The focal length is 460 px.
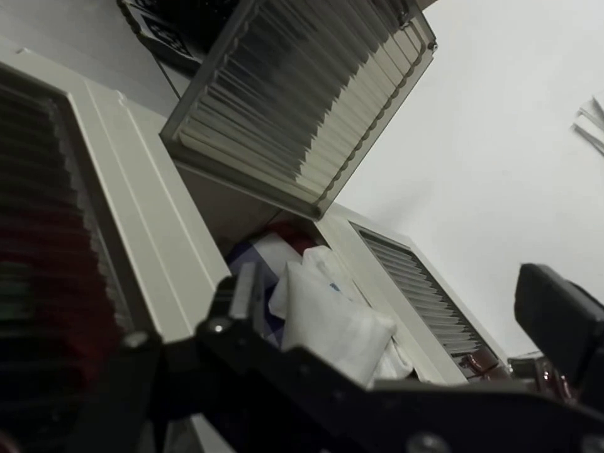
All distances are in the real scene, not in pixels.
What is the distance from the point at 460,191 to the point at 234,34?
50.9 centimetres

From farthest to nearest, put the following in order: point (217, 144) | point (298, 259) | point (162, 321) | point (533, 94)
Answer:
point (533, 94), point (298, 259), point (217, 144), point (162, 321)

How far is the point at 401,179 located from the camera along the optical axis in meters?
0.766

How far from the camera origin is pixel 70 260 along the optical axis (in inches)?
7.64

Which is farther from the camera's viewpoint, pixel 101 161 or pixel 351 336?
pixel 351 336

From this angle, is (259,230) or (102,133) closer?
(102,133)

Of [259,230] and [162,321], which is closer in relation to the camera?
[162,321]

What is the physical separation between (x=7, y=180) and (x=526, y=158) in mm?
648

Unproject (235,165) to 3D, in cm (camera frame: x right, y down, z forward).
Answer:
(-5.0, -4.6, 34.6)

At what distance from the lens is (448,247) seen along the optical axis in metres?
0.699

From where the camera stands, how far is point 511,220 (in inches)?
25.85

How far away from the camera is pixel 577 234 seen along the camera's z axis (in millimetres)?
606

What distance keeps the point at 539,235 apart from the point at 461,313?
0.509 ft

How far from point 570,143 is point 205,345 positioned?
669mm

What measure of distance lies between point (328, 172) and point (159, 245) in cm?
23.0

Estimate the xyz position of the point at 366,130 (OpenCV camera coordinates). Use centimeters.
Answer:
(6.0, -8.9, 42.8)

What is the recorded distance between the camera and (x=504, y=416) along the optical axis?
0.090 m

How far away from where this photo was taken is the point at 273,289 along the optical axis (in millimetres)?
447

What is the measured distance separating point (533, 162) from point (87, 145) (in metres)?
0.608

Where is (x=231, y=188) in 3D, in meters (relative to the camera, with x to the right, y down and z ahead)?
(-0.055, -0.030, 0.361)

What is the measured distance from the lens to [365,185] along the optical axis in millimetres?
803

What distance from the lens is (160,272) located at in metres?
0.205

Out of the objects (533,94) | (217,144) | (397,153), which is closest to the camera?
(217,144)
